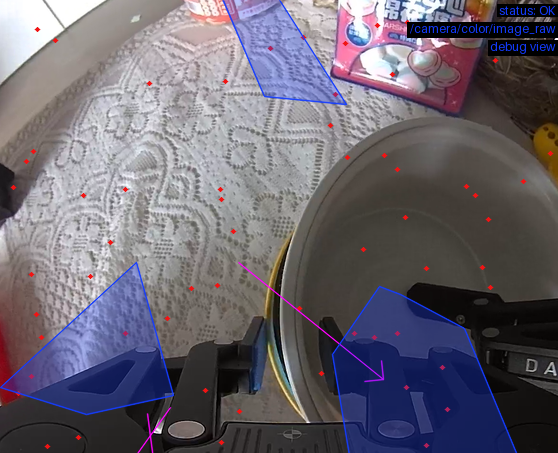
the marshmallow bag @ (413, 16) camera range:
22.7 cm
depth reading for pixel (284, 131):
28.8 cm
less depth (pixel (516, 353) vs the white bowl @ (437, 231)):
pixel (516, 353)
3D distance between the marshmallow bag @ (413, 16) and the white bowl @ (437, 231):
17.9 cm
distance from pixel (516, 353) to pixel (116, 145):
34.4 cm
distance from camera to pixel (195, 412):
6.5 cm
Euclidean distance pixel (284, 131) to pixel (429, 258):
16.8 cm
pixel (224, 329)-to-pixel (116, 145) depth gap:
7.3 cm
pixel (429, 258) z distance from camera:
16.8 cm
